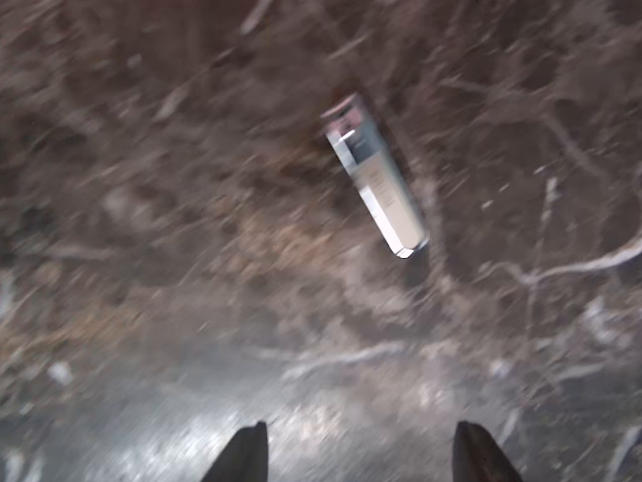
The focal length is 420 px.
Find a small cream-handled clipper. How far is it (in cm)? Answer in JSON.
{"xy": [353, 134], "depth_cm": 14.4}
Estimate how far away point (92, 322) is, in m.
0.153
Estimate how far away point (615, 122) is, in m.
0.150
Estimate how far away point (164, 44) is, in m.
0.137
